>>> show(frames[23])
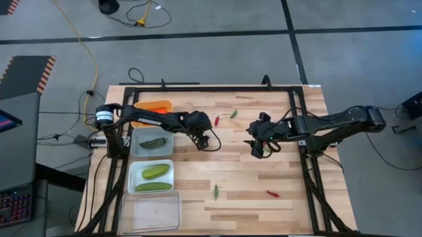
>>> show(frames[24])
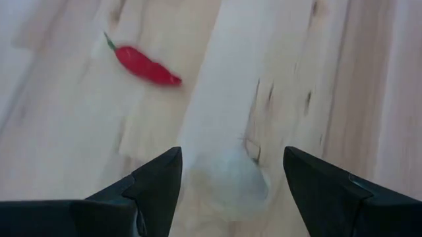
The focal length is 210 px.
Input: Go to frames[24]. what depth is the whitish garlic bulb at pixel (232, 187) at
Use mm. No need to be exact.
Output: 106 mm
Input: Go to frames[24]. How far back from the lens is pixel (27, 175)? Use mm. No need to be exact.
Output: 148 mm
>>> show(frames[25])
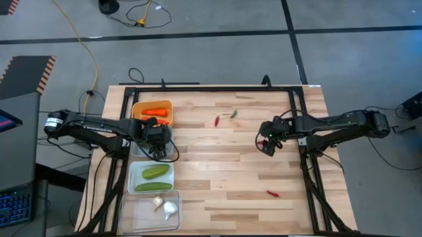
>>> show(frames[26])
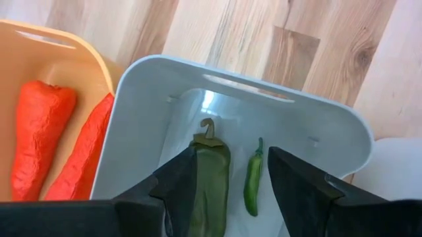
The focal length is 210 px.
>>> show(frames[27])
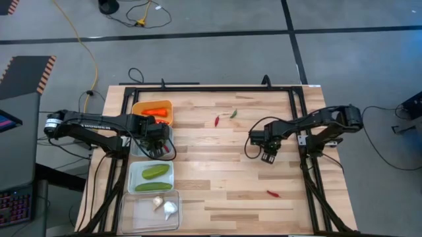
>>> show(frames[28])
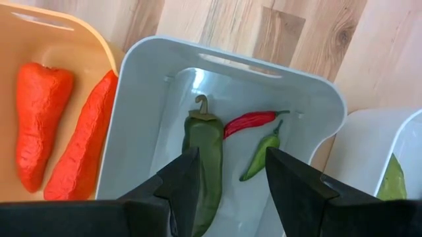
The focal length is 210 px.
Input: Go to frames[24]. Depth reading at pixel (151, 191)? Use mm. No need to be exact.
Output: 69 mm
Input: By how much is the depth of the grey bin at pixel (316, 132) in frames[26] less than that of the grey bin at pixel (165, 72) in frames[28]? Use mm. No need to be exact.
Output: 33 mm
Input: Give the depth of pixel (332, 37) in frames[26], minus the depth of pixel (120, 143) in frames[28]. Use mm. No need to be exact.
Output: 25 mm
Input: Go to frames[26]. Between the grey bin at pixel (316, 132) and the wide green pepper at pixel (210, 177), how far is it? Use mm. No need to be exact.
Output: 88 mm
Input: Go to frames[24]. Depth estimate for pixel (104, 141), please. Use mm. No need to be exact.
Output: 150 mm
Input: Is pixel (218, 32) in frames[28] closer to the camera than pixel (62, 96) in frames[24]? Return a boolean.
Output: false
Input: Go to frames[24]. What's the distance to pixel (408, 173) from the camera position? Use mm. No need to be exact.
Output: 136 mm
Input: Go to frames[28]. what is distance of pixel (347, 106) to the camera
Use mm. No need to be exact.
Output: 198 mm
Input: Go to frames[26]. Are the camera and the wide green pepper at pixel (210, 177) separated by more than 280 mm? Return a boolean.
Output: false
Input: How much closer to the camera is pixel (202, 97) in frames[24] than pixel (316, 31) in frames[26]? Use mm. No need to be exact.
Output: 27 mm
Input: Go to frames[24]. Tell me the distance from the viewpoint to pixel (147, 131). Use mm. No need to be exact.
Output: 150 mm
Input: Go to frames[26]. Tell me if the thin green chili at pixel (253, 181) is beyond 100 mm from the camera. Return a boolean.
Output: true
